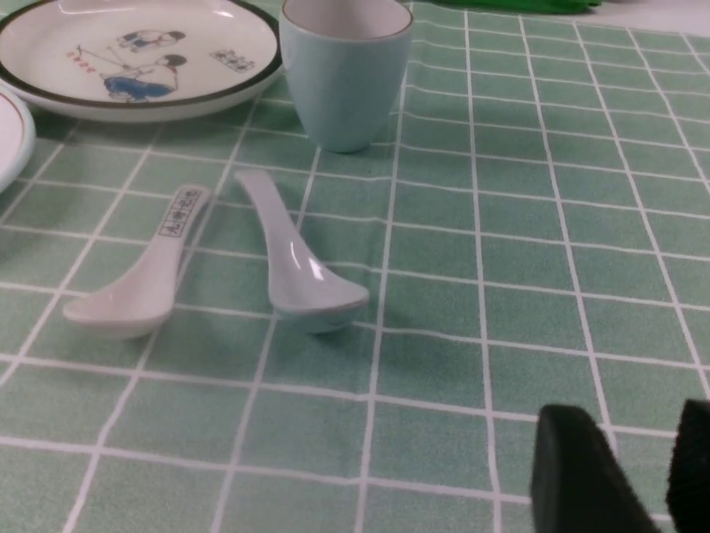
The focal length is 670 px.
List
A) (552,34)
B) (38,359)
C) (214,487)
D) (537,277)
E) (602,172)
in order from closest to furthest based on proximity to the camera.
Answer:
(214,487) < (38,359) < (537,277) < (602,172) < (552,34)

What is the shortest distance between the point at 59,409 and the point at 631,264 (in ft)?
0.925

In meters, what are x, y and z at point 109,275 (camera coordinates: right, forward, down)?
(-0.114, 0.321, 0.004)

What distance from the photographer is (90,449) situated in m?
0.252

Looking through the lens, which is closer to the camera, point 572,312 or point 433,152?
point 572,312

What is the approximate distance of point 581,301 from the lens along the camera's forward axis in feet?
1.080

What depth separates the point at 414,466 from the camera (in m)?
0.254

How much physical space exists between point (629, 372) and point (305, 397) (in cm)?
14.5

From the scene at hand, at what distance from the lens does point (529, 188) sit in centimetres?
40.1

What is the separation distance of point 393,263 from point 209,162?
0.131 metres

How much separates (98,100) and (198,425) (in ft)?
0.827

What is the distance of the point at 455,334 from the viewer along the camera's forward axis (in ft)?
1.011

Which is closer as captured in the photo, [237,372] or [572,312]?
[237,372]

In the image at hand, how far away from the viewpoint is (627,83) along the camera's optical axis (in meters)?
0.515

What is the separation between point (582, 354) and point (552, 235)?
0.086 meters

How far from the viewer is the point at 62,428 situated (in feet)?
0.845

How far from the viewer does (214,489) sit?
243mm

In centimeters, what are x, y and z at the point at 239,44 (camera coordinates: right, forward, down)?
(-8.3, 49.3, -16.0)

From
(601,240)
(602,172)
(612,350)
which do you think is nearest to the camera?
(612,350)

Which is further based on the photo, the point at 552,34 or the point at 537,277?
the point at 552,34

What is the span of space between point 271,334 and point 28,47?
0.973ft

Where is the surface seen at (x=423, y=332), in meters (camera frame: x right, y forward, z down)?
(0.031, 0.307, 0.031)

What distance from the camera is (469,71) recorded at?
510 millimetres
